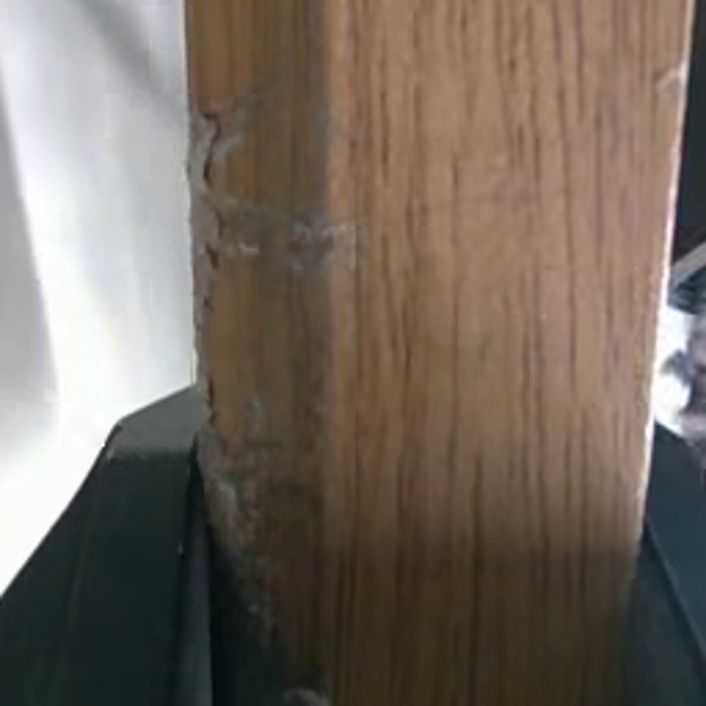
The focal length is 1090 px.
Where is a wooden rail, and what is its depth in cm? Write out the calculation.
Pixel: (439, 301)
Opposite edges: (199, 340), (652, 340)
Span in the image = 652 − 199 = 453 px
Physical span ≈ 2.6 cm
Depth = focal length × physical span ÷ span in the image = 1090 × 2.6 ÷ 453 = 6.3 cm
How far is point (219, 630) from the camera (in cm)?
7.1
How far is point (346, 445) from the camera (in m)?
0.06
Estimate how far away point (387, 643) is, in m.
0.07
